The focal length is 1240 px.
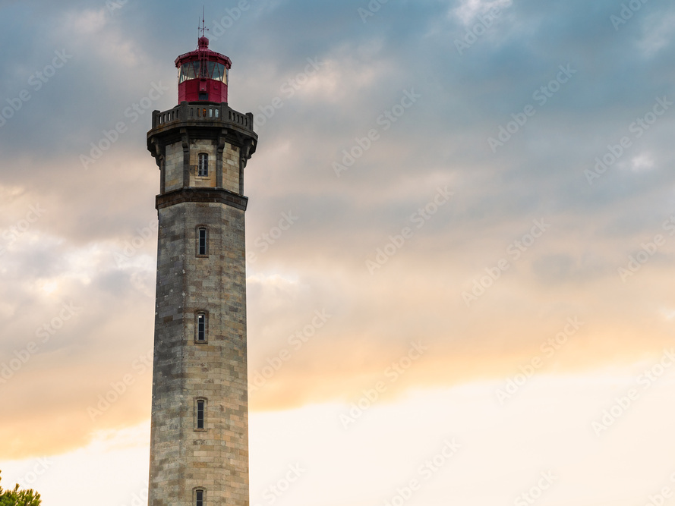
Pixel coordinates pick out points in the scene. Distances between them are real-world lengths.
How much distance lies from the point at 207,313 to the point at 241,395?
5043 millimetres

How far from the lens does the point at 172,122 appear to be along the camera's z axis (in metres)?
74.5

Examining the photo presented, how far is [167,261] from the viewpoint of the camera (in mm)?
72330

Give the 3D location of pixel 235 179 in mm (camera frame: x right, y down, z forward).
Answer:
(-6116, -4427, 74748)

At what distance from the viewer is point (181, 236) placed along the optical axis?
72339 mm

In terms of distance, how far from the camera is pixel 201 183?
73601 mm

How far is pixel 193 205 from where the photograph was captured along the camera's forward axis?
72910 mm

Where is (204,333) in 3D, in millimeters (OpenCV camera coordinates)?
(-7526, 4558, 70419)

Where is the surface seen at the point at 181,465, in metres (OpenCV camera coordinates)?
(-8.48, 11.58, 67.72)

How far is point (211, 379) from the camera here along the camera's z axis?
6955cm

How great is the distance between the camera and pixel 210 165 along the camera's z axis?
2913 inches

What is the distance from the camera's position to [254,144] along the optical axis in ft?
251

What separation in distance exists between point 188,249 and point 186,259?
0.67m

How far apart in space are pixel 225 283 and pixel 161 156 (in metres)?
9.29

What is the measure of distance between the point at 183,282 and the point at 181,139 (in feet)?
29.4

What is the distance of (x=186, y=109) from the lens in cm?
7434

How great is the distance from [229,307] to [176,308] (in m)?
3.04

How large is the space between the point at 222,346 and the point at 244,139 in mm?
13244
